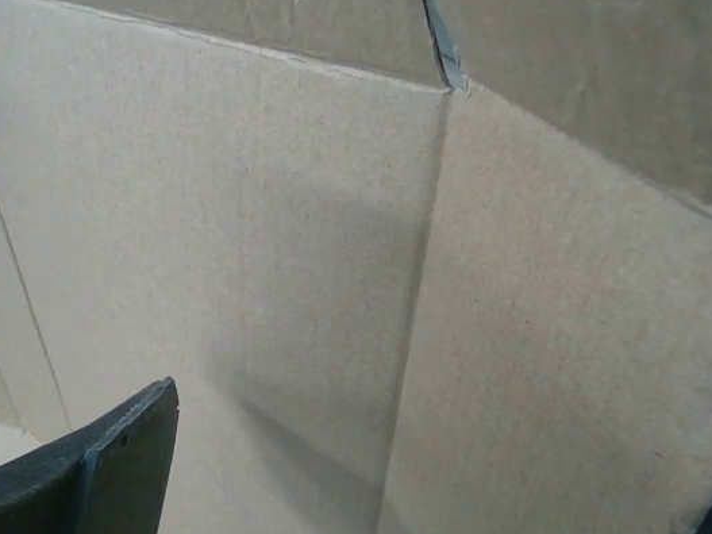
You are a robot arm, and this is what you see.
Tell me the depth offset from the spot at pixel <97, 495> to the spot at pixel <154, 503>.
3.4cm
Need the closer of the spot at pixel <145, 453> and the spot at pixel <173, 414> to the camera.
the spot at pixel <145, 453>
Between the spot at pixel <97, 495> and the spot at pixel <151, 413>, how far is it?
3.3cm
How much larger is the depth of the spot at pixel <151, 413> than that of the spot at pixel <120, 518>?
2.1cm
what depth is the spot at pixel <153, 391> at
12.8cm
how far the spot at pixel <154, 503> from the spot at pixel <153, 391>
2.4cm
